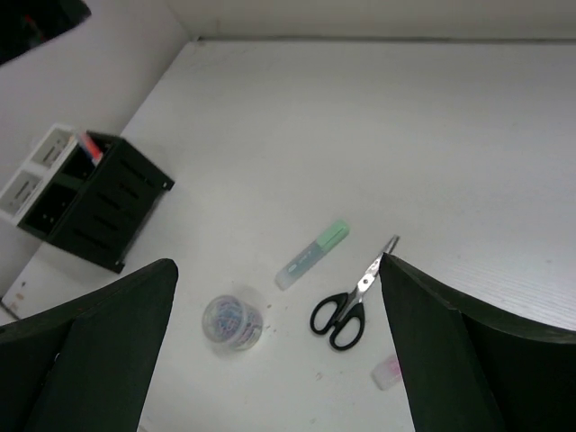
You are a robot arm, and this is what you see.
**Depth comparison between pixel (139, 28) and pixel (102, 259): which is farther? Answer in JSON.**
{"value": "pixel (139, 28)"}

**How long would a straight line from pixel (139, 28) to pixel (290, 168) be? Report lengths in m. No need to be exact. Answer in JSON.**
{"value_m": 0.55}

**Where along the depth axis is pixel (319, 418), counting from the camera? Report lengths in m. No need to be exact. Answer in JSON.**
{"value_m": 0.38}

